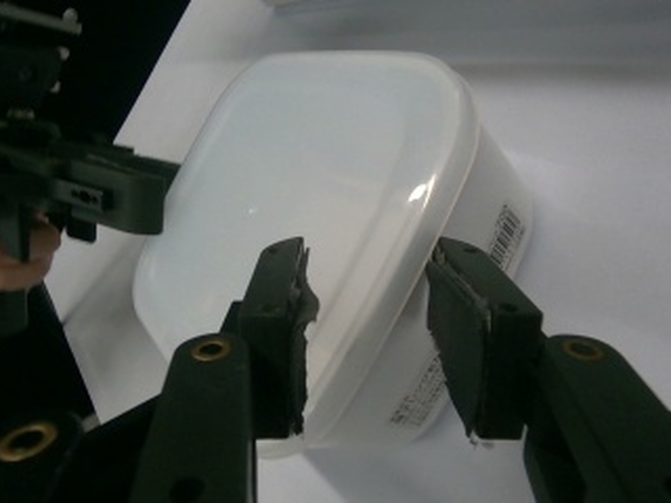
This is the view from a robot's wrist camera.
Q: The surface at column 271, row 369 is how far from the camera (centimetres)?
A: 7.2 cm
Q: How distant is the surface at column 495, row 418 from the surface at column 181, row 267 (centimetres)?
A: 12.2 cm
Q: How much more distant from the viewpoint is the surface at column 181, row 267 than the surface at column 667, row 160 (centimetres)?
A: 3.0 cm
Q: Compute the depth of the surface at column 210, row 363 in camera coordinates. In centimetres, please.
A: 6.5 cm
